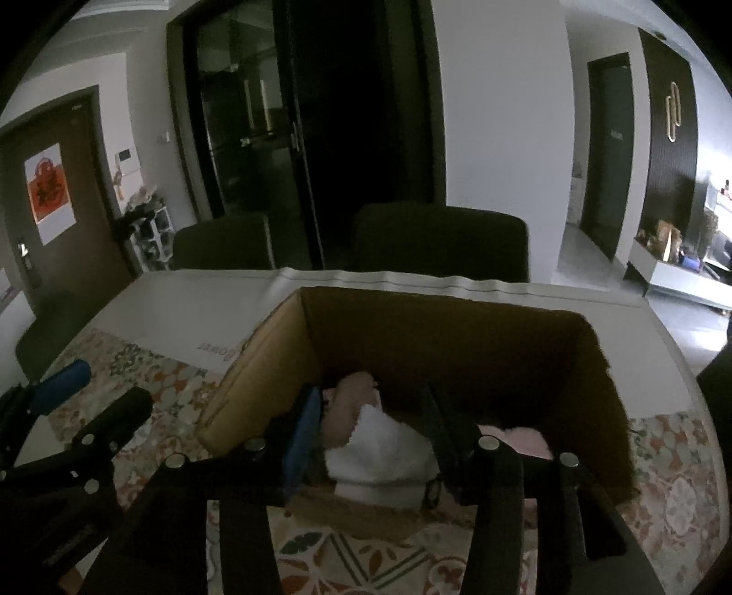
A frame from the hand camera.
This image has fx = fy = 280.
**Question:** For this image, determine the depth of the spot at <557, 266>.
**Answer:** approximately 193.6 cm

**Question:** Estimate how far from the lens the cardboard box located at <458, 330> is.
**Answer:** approximately 20.5 cm

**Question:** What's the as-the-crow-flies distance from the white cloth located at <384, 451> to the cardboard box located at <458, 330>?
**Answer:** approximately 10.4 cm

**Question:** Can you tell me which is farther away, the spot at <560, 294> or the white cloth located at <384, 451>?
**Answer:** the spot at <560, 294>

